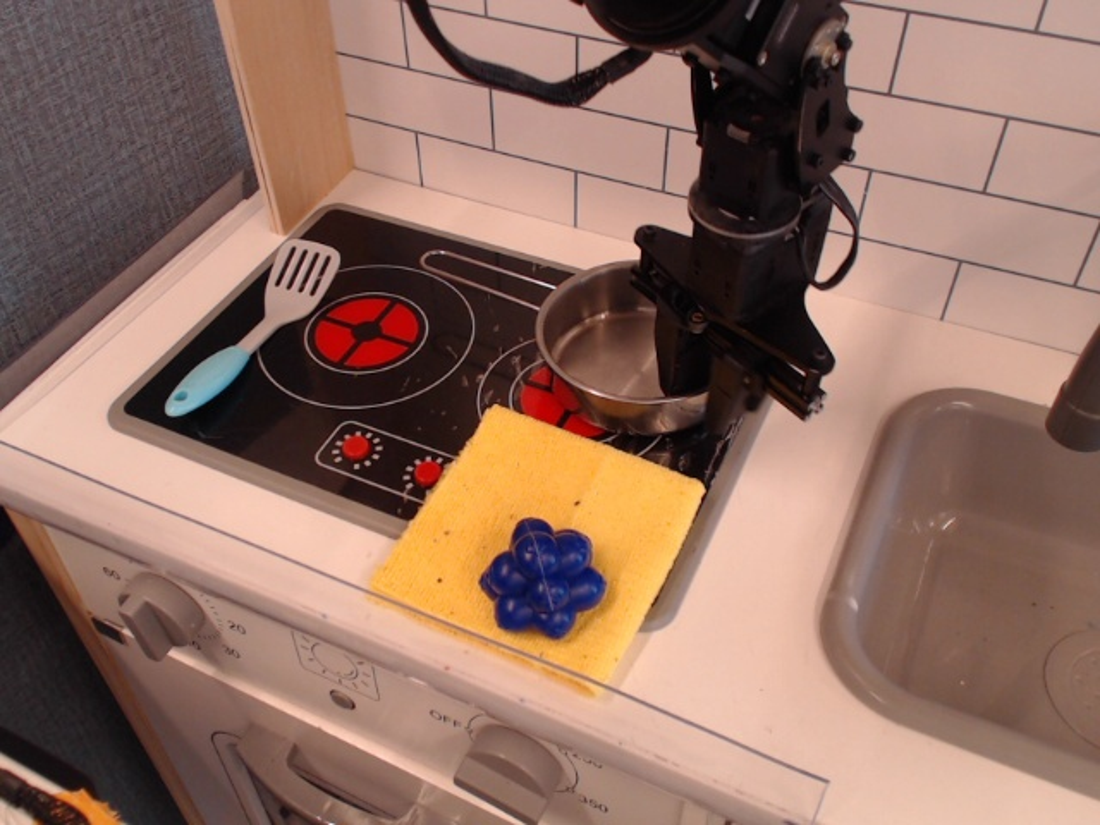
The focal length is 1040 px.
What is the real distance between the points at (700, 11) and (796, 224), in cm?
13.9
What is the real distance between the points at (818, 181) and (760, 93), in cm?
3.6
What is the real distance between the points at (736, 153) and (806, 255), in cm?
6.7
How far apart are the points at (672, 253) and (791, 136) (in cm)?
8.9
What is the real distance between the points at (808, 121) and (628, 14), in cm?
8.9
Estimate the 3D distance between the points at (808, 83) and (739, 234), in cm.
6.2
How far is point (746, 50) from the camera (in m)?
0.30
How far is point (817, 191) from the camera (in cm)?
38.0
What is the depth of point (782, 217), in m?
0.37
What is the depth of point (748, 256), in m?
0.37
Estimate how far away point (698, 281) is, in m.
0.40
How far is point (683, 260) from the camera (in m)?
0.42
